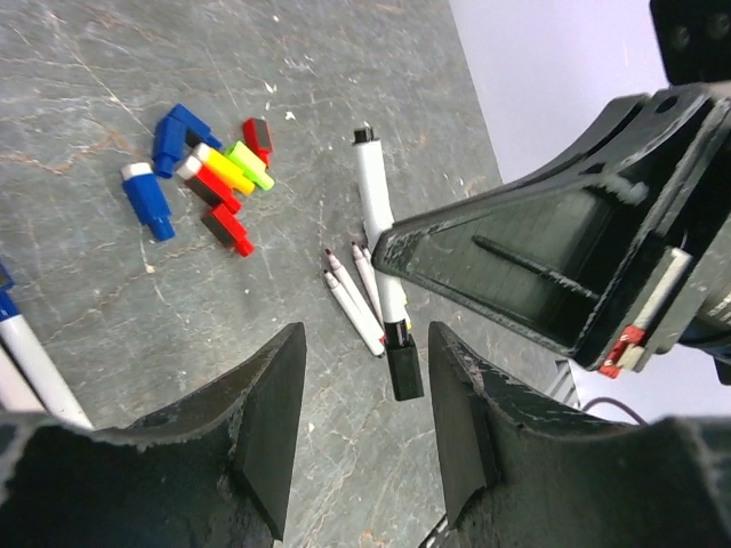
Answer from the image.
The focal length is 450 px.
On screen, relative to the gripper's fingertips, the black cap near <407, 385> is lower.
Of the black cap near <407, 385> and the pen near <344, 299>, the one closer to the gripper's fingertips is the black cap.
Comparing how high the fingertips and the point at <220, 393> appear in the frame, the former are higher.
